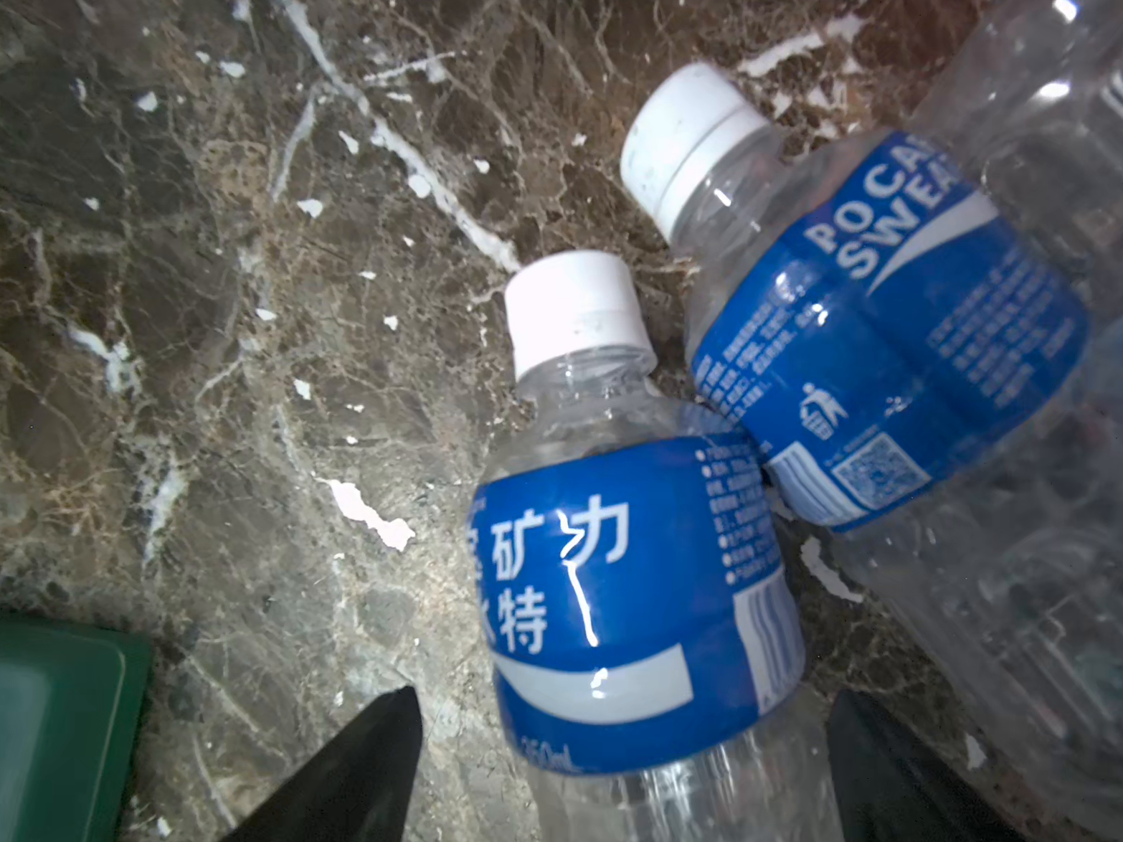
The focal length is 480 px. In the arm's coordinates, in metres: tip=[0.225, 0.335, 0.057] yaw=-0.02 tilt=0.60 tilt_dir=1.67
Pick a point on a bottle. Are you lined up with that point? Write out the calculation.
Bottle: at (637, 602)
Spot straight below the gripper: (613, 720)
Offset right in the picture ≈ 0.006 m
Offset up in the picture ≈ 0.024 m
Picture right, in the arm's axes = (cos(yaw), sin(yaw)) = (cos(-0.02), sin(-0.02)) = (1.000, -0.020)
Picture up, in the arm's axes = (-sin(yaw), cos(yaw)) = (0.020, 1.000)
Move = offset right * picture right + offset up * picture up = 0.006 * (1.000, -0.020) + 0.024 * (0.020, 1.000) = (0.006, 0.024) m
New position = tip + move = (0.225, 0.335) + (0.006, 0.024) = (0.231, 0.359) m
Length of the move = sqrt(0.006^2 + 0.024^2) = 0.025 m
Lined up (within 0.02 m)? 0.025 >= 0.02, so no
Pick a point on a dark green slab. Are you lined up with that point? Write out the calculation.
Dark green slab: at (54, 691)
Spot straight below the gripper: (613, 720)
Offset right in the picture ≈ -0.146 m
Offset up in the picture ≈ -0.005 m, ignoring height (the point only appears above the landing spot because of the viewpoint)
Picture right, in the arm's axes = (cos(yaw), sin(yaw)) = (cos(-0.02), sin(-0.02)) = (1.000, -0.020)
Picture up, in the arm's axes = (-sin(yaw), cos(yaw)) = (0.020, 1.000)
Move = offset right * picture right + offset up * picture up = -0.146 * (1.000, -0.020) + (-0.005) * (0.020, 1.000) = (-0.146, -0.002) m
New position = tip + move = (0.225, 0.335) + (-0.146, -0.002) = (0.079, 0.333) m
Length of the move = sqrt((-0.146)^2 + (-0.002)^2) = 0.146 m
Lined up (within 0.02 m)? 0.146 >= 0.02, so no
